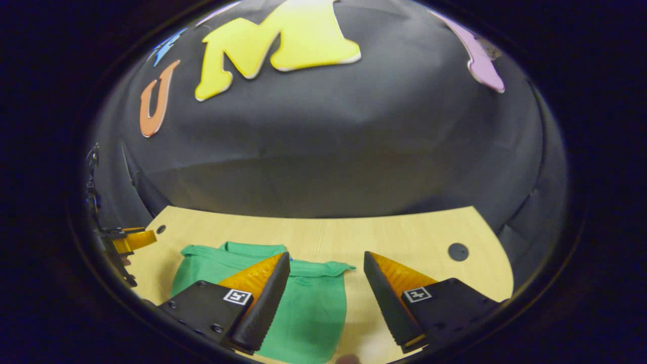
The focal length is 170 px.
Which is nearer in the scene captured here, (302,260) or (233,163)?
(302,260)

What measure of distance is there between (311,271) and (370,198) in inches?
7.89

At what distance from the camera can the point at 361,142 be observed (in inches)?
10.03

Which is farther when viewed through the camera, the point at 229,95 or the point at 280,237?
the point at 280,237

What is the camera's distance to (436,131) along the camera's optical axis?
21.9 centimetres

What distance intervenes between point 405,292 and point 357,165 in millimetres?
245

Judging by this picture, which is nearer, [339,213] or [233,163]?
[233,163]

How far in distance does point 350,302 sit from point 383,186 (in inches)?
9.73

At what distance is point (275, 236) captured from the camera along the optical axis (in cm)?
32.6

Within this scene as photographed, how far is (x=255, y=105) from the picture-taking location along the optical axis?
230 mm

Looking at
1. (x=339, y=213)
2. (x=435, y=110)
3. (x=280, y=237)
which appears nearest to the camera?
(x=435, y=110)

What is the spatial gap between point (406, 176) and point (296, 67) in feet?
0.976

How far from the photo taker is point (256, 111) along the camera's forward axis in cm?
23.6

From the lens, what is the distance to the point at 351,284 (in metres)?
0.212

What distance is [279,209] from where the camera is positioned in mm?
370

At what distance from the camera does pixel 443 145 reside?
0.233 metres

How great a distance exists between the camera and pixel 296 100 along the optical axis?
0.730 feet

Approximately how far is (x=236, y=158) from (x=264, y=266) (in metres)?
0.264

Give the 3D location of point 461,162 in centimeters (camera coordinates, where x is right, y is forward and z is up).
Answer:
(28.9, 24.5, 5.6)

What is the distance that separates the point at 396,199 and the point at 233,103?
15.65 inches

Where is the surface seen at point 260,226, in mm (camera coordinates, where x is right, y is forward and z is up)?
(-155, 360, -110)

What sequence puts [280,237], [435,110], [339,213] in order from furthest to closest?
[339,213], [280,237], [435,110]

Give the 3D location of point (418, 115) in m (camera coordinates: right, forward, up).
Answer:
(0.155, 0.210, 0.132)
